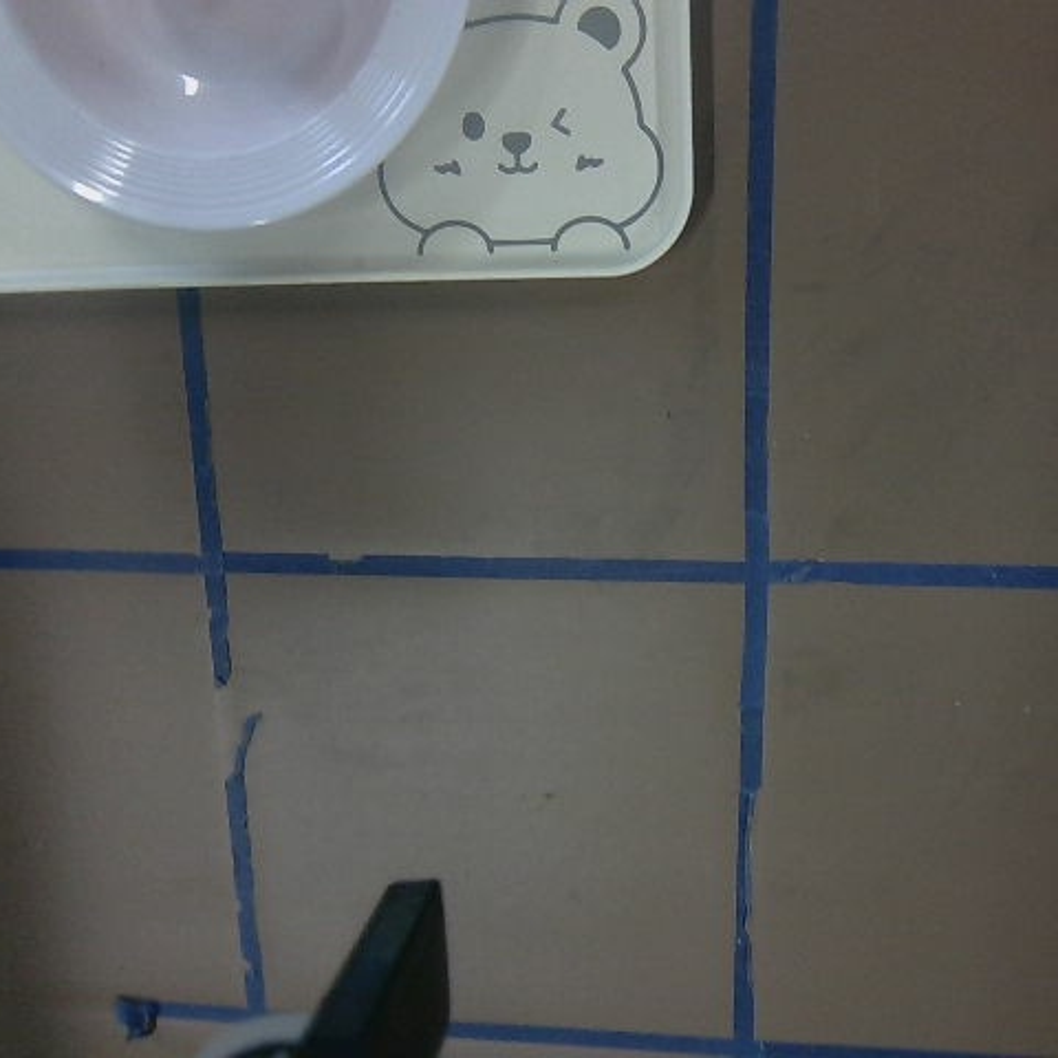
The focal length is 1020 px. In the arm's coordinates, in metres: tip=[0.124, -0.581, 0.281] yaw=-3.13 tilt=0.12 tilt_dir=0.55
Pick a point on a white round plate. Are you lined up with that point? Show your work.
White round plate: at (208, 115)
Going straight down, the gripper lands at: (774, 562)
Error right in the image ~ -0.231 m
Error up in the image ~ 0.188 m
Image right, in the arm's axes = (cos(yaw), sin(yaw)) = (cos(-3.13), sin(-3.13)) = (-1.000, -0.012)
Image up, in the arm's axes = (-sin(yaw), cos(yaw)) = (0.012, -1.000)
Move = error right * image right + error up * image up = -0.231 * (-1.000, -0.012) + 0.188 * (0.012, -1.000) = (0.233, -0.185) m
Target = tip + move = (0.124, -0.581) + (0.233, -0.185) = (0.357, -0.766) m
Length of the move = sqrt(0.233**2 + (-0.185)**2) = 0.298 m
Lined up (within 0.02 m)? 0.298 >= 0.02, so no
